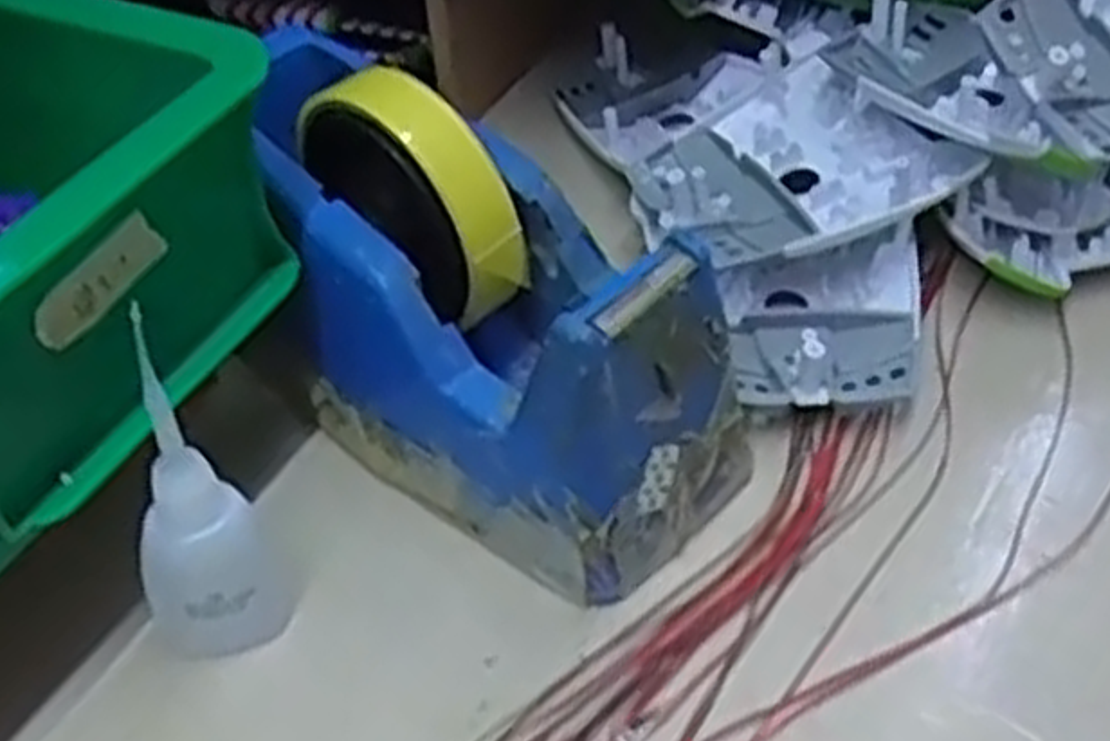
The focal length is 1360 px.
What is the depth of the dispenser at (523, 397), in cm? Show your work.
Opposite edges: (254, 147), (749, 441)
Physical size ≈ 17.8 cm
Size in the image = √((749 − 254)² + (441 − 147)²) = 576 px
Distance from the camera = focal length × physical size ÷ size in the image = 1360 × 17.8 ÷ 576 = 42.0 cm
